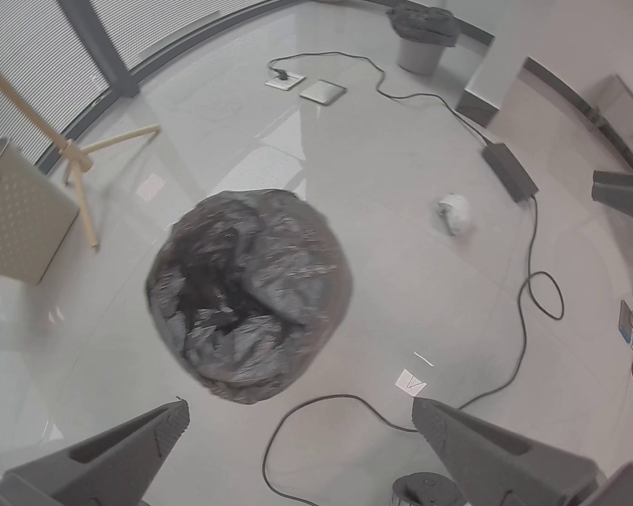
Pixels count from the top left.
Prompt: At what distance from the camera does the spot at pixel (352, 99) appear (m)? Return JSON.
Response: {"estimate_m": 0.768}

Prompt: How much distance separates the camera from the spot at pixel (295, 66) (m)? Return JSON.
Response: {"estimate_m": 0.860}

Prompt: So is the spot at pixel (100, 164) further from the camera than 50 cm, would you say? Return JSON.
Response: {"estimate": true}

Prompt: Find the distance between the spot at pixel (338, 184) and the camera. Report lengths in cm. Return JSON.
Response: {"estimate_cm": 61.8}

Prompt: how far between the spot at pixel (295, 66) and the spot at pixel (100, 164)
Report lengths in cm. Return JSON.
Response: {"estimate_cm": 84.9}

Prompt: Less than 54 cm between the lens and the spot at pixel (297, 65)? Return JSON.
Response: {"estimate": false}

